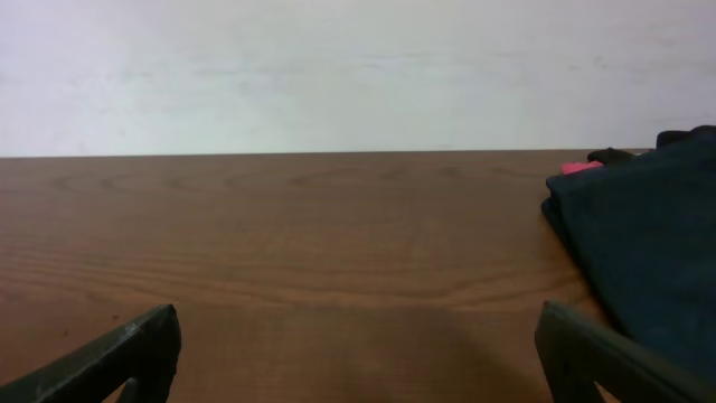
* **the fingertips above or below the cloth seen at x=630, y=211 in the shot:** Below.
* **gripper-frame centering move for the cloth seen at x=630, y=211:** Right: 262mm, then down: 81mm.
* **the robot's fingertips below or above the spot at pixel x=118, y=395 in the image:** Above.
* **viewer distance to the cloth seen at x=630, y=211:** 343mm.
